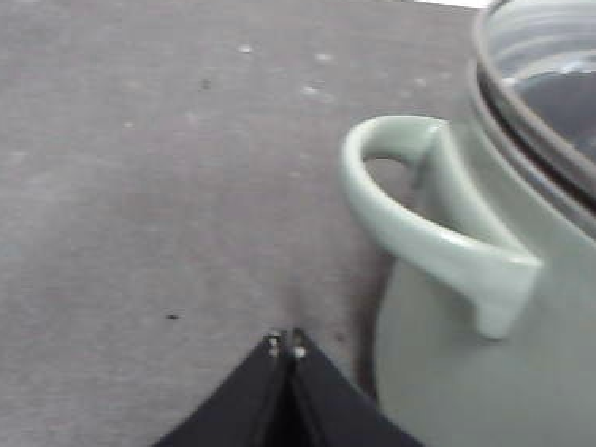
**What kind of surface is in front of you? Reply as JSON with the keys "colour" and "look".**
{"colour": "grey", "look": "flat, with scattered light and dark specks"}

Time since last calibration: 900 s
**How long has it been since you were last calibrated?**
900 seconds

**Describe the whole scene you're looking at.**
A pale green pot with a looped side handle stands on the right, partly cut off by the edge of the view, with a clear, metal-rimmed lid on top. The rest of the view is mostly a bare grey surface with a few specks on it. Dark gripper tips poke up from the bottom.

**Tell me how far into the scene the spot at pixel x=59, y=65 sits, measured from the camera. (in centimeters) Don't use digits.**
forty-nine centimetres

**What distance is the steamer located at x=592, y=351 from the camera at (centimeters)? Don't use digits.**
seventeen centimetres

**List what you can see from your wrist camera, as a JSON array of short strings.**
["pale green pot with a loop handle", "clear lid with a metal rim", "dark gripper tips", "grey speckled surface"]

